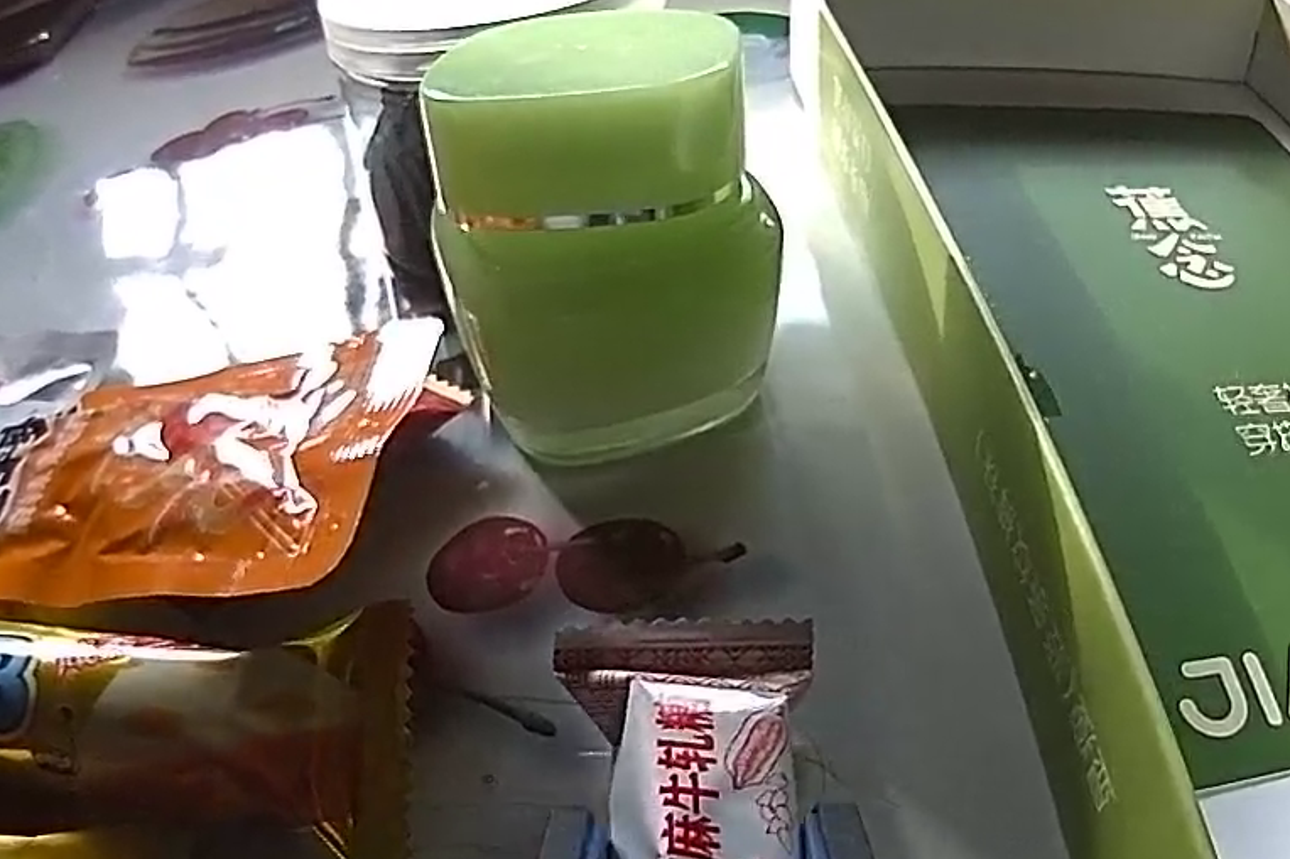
> If you pan a magnifier upward starting at the photo's bottom edge, which of the orange pouch or the green jar does it pass over first?
a: the orange pouch
b: the green jar
a: the orange pouch
> Camera's view: is rightward or leftward the way to push the green jar so it ends up touching the orange pouch?
a: rightward
b: leftward
b: leftward
> If this shot were printed on clear film and looked at from the back, would the green jar appear on the left or right of the orange pouch?
a: left
b: right
a: left
> Which side of the photo, top or bottom, should a crop start from so that the orange pouch disappears before the green jar?
a: top
b: bottom
b: bottom
